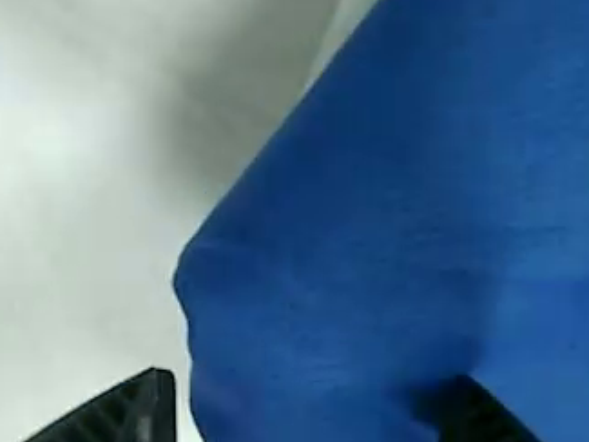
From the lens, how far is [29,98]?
6.14 inches

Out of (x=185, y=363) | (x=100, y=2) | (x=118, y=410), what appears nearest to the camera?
(x=118, y=410)

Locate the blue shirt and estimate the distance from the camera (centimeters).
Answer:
(497,192), 13.2 centimeters

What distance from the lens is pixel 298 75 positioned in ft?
0.51

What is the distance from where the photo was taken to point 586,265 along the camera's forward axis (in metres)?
0.14

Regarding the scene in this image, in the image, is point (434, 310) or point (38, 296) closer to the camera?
point (434, 310)

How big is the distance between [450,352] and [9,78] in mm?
96

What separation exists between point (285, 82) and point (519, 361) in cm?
6.5

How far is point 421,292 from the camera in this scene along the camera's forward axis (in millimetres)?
135

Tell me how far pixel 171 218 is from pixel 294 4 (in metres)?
0.05

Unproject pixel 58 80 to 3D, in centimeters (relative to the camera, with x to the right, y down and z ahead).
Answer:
(-4.5, -2.7, 15.5)

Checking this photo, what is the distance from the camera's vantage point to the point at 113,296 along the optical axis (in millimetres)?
172

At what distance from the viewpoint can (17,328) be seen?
17.5cm

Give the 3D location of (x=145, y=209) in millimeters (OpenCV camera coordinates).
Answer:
(-30, -2, 164)

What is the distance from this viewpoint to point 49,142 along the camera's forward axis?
159 mm

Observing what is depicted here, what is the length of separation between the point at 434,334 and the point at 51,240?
8.1 centimetres

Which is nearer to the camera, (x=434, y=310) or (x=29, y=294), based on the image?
(x=434, y=310)

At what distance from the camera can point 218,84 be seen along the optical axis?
0.15m
